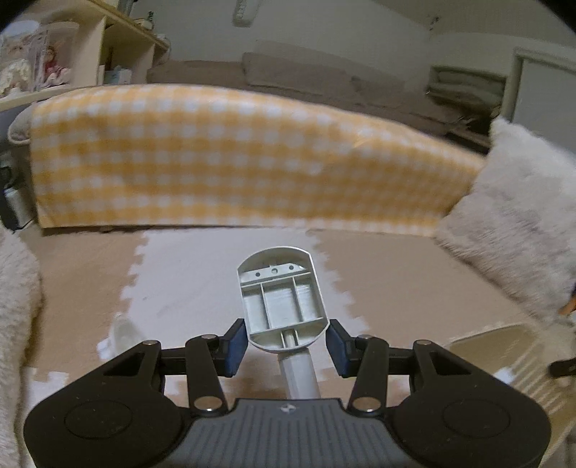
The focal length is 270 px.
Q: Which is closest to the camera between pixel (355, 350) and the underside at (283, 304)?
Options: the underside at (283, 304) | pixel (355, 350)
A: pixel (355, 350)
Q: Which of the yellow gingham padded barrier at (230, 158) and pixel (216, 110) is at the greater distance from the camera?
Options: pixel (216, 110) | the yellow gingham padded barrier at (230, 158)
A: the yellow gingham padded barrier at (230, 158)
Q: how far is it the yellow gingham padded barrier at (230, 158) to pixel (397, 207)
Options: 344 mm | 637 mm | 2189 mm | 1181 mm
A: 344 mm
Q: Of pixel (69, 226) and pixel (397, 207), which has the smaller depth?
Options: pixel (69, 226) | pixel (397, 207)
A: pixel (69, 226)
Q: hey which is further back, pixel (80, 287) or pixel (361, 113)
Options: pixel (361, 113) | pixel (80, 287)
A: pixel (361, 113)
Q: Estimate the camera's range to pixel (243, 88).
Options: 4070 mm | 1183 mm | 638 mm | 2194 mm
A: 1183 mm
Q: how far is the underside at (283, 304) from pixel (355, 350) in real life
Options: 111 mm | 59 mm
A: 59 mm
